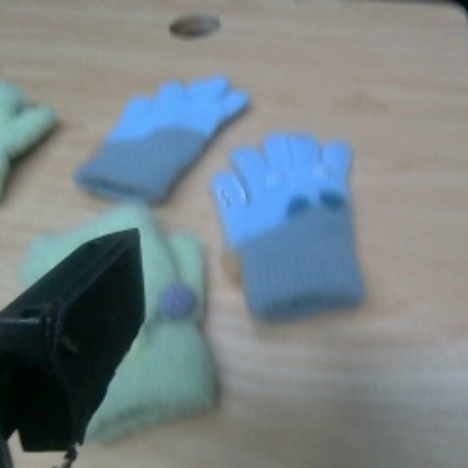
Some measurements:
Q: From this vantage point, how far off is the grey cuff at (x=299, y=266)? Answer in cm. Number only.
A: 20
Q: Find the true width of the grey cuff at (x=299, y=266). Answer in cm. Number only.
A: 5
